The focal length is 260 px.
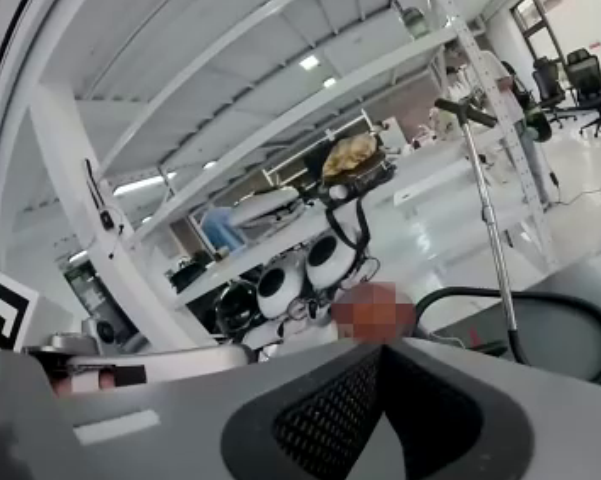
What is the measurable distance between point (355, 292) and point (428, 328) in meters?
0.597

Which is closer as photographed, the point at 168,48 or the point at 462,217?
the point at 462,217

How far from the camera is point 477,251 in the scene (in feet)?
4.845

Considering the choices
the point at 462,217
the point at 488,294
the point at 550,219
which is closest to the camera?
the point at 488,294

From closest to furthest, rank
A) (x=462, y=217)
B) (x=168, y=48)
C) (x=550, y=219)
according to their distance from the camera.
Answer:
(x=462, y=217), (x=550, y=219), (x=168, y=48)

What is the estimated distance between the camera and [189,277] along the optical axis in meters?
2.133

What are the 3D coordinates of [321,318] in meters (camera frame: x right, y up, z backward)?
(0.089, -0.366, -1.207)

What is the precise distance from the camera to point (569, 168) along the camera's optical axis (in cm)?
164.1

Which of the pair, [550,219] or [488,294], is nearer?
[488,294]

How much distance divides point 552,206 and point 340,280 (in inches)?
78.21

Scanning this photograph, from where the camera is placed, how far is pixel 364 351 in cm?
9.9

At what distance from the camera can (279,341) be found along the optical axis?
4.441ft

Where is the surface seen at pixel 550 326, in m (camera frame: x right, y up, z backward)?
(0.897, -0.372, -0.649)

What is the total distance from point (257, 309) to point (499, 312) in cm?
130.5

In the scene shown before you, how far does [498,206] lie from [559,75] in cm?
448.3

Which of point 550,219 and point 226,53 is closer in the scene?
point 226,53

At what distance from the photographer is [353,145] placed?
38.52 inches

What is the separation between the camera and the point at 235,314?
5.375 feet

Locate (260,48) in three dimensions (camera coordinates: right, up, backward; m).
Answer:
(-0.251, 0.912, -1.093)

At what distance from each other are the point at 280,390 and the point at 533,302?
1.215m

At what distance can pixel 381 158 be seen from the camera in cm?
100.1

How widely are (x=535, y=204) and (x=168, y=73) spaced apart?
3.317m

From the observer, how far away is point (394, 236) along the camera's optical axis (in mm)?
1438
